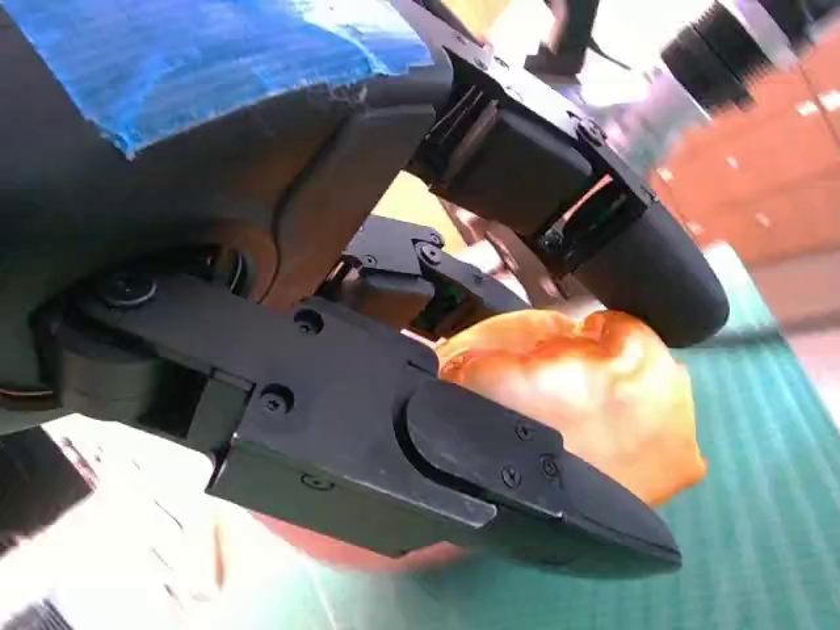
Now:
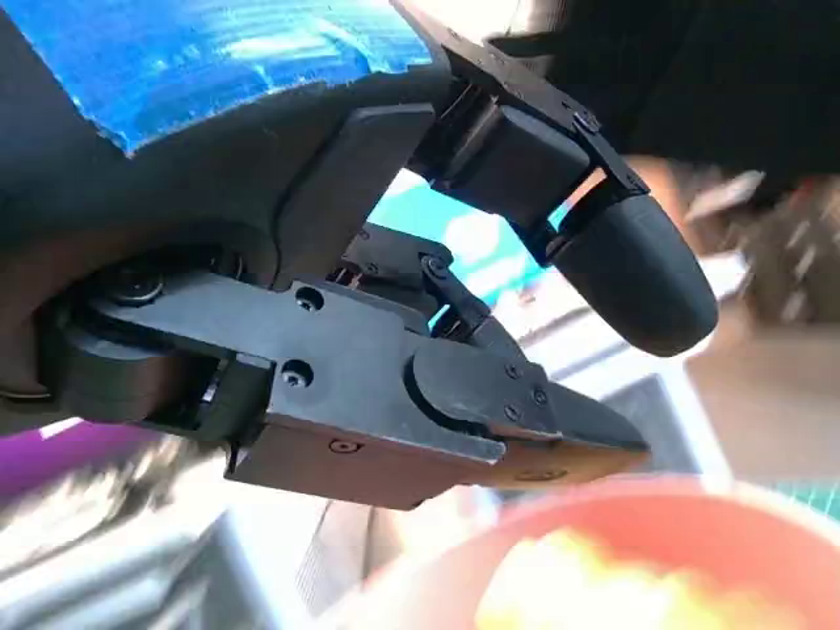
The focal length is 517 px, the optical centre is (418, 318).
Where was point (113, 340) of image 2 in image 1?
on the gripper
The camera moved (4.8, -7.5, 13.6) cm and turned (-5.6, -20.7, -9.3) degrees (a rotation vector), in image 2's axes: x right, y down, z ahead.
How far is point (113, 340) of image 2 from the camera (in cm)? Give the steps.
In image 1: it moves with the camera, so can't triangulate
Depth ≈ 5.8 cm
